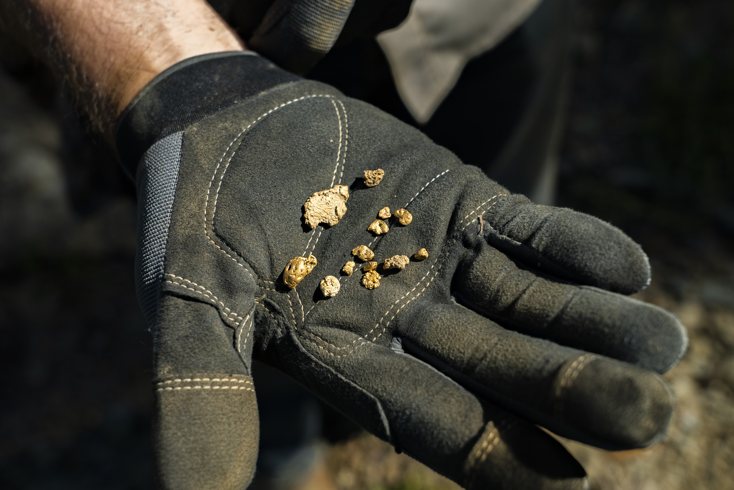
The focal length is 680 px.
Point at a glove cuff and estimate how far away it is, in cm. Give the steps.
Location: (191, 98)
Edge pixels: (115, 138), (265, 59)
Apparent span = √((265 - 115)² + (138 - 59)²) = 170 px
True span ≈ 7.3 cm
Distance from the camera = focal length · true span / apparent span = 680 · 7.3 / 170 = 29.2 cm
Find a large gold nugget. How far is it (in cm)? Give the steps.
Location: (326, 206)
Edge pixels: (306, 221), (349, 190)
Apparent span = √((349 - 306)² + (221 - 190)²) = 53 px
True span ≈ 2.1 cm
Distance from the camera = focal length · true span / apparent span = 680 · 2.1 / 53 = 26.9 cm
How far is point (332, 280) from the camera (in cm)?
26.0
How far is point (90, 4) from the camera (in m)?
0.317
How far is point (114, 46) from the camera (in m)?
0.315
